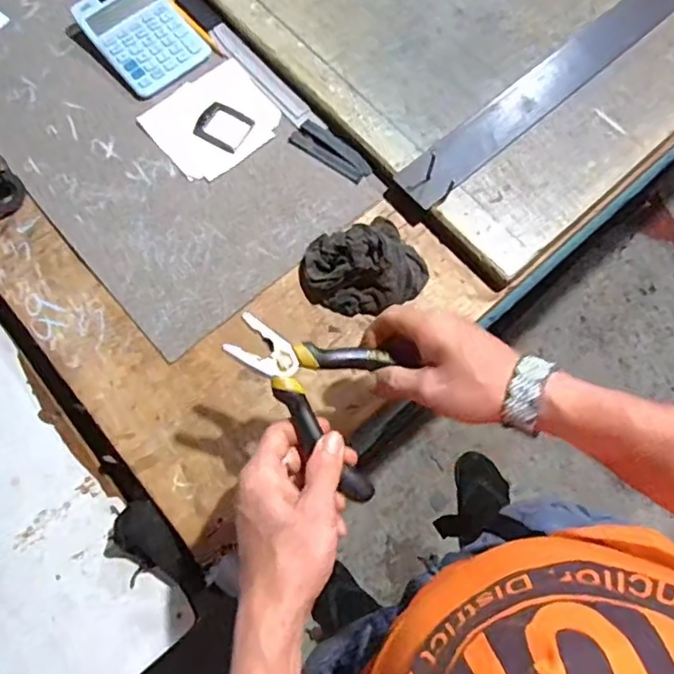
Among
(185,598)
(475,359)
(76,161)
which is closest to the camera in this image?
(475,359)

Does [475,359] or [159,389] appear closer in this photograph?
[475,359]

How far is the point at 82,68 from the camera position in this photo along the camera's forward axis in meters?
0.64

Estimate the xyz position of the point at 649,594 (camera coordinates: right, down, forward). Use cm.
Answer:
(16.3, 13.4, 32.2)

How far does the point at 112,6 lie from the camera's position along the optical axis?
64.6 cm

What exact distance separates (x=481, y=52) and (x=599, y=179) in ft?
0.62

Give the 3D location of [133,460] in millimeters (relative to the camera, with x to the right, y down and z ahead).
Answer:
(-181, 109, 528)

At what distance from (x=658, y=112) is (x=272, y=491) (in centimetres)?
55.1

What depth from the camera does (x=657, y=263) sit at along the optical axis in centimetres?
145.3

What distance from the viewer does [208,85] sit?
0.64m

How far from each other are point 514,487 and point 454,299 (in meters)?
0.90

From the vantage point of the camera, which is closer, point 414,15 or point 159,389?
point 159,389

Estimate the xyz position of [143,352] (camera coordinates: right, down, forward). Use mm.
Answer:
(-183, 14, 558)

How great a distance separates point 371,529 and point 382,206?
871mm

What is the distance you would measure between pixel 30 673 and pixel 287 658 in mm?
303

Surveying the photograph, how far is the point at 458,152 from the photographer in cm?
59.9

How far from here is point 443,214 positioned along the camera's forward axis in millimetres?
583

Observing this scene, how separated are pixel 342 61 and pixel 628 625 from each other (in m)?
0.56

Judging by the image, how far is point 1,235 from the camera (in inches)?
23.30

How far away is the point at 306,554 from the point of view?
0.37 m

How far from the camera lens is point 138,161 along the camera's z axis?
613 millimetres

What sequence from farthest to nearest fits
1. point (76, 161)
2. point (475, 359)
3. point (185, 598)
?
point (76, 161)
point (185, 598)
point (475, 359)

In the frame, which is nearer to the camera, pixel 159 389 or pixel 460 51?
pixel 159 389
